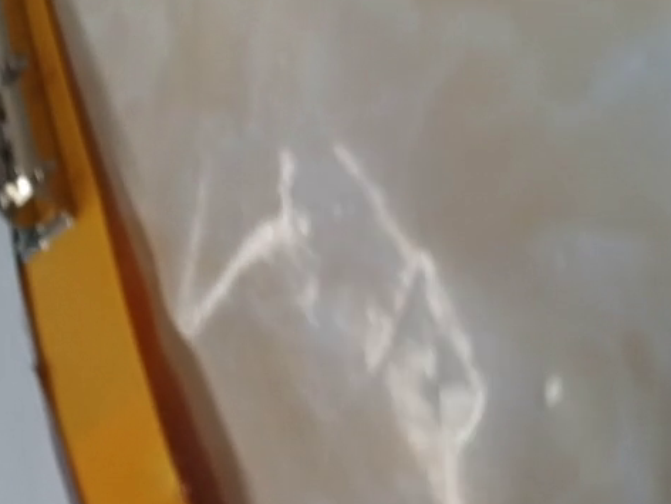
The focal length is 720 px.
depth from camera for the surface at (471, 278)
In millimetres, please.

84 mm or so.

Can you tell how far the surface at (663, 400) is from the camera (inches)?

Roughly 2.8 in from the viewpoint.

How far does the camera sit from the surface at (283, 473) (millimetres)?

I'd say 99 mm.

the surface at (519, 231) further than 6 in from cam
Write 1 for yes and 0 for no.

0

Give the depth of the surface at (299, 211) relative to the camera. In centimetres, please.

About 10.0 cm from the camera.

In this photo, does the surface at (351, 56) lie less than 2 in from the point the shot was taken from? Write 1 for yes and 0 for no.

0

